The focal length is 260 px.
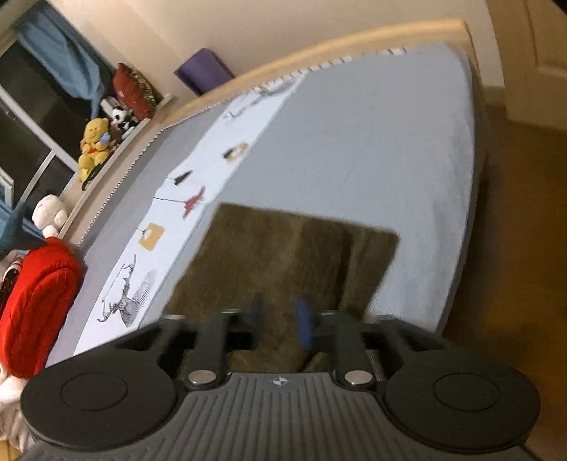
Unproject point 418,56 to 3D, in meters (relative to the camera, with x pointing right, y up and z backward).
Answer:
(0.251, 0.333, -0.354)

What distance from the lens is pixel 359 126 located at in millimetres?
332

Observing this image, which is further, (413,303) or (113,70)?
(113,70)

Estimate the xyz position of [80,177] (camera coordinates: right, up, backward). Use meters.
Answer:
(-1.322, 0.403, -1.352)

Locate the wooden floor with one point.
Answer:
(513, 248)

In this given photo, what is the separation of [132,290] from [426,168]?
0.522 m

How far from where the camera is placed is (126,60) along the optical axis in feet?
3.489

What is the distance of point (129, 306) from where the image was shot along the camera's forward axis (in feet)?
1.413

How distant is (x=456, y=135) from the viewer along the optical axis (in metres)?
0.231

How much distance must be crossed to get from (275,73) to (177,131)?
1.988 feet

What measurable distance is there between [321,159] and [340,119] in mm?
89

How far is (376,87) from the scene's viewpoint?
0.366 meters

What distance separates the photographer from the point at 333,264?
235 mm

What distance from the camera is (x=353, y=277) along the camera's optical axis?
0.218m

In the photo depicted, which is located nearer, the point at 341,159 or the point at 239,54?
the point at 341,159

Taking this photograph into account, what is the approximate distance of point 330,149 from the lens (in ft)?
1.109

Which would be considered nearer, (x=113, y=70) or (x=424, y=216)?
(x=424, y=216)

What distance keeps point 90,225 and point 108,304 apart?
36.52 inches
